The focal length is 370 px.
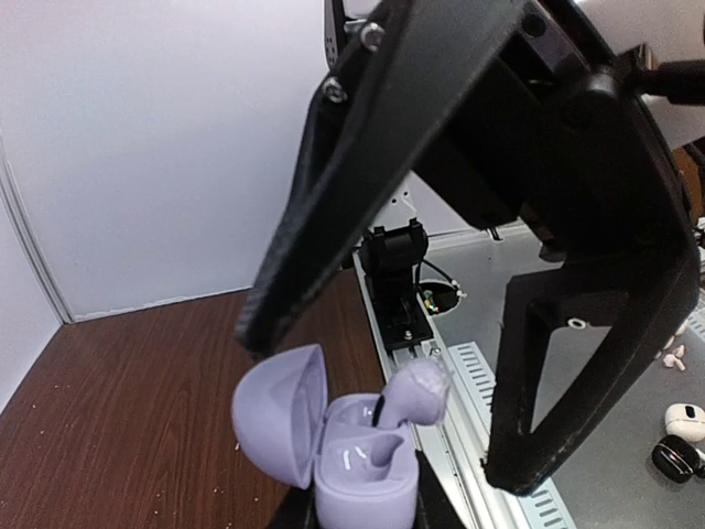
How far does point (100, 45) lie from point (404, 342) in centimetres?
75.0

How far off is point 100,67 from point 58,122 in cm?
14.6

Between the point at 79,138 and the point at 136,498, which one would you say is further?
the point at 79,138

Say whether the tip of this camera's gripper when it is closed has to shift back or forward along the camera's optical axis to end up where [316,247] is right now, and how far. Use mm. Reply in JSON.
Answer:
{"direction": "back", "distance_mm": 43}

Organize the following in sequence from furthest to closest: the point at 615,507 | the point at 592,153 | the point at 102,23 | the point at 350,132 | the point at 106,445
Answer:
the point at 102,23 → the point at 106,445 → the point at 615,507 → the point at 592,153 → the point at 350,132

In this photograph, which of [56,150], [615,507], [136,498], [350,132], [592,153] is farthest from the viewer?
[56,150]

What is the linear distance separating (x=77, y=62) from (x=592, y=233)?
0.822 metres

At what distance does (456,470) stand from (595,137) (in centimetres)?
33.9

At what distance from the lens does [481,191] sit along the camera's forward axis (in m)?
0.104

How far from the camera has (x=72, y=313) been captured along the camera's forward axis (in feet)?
2.338

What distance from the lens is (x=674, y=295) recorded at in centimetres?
7.1

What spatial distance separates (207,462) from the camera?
1.181 feet

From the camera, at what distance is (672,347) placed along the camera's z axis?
1.240 ft

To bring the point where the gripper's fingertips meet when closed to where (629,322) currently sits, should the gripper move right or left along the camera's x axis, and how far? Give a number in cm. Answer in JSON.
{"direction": "right", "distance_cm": 6.6}

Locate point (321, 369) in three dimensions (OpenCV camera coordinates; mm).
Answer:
(-10, 23, 90)

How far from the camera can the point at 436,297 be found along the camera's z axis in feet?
1.886

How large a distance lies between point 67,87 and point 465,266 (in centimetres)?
84.8

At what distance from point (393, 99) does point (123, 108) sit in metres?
0.731

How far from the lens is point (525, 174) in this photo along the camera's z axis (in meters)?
0.092

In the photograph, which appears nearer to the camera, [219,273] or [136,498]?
[136,498]

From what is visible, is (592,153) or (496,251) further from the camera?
(496,251)

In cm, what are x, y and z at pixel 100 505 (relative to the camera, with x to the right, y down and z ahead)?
(-30.5, 26.8, 30.0)

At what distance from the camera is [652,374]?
357mm

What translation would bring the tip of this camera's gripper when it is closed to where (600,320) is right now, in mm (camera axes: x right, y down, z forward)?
(70, -40, 2)

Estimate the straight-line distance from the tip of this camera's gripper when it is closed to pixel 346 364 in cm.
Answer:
39.4

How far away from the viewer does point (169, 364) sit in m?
0.519

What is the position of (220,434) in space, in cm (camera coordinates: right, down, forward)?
(-16.9, 19.1, 39.5)
